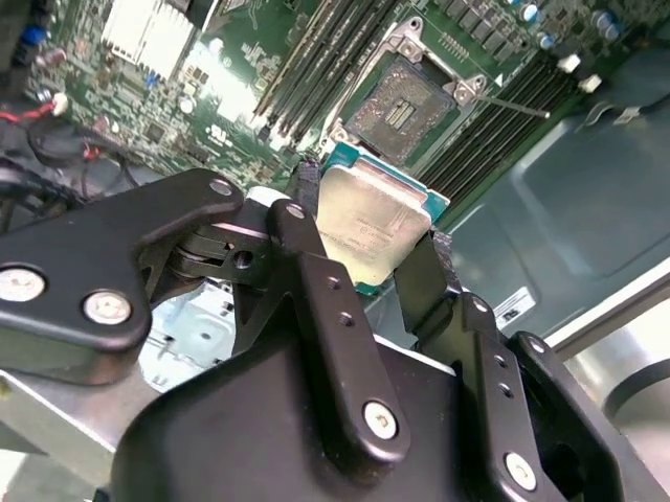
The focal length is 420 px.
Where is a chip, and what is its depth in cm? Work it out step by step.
Position in the image: (405, 105)
Edge pixels: (371, 147), (427, 78)
Span in the image = sqrt((427 - 371)^2 + (147 - 78)^2) = 89 px
Real span ≈ 5.7 cm
Distance from the camera = focal length * real span / span in the image = 420 * 5.7 / 89 = 26.9 cm
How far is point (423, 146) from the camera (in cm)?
29.4
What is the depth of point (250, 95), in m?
0.279
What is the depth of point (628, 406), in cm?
31.7
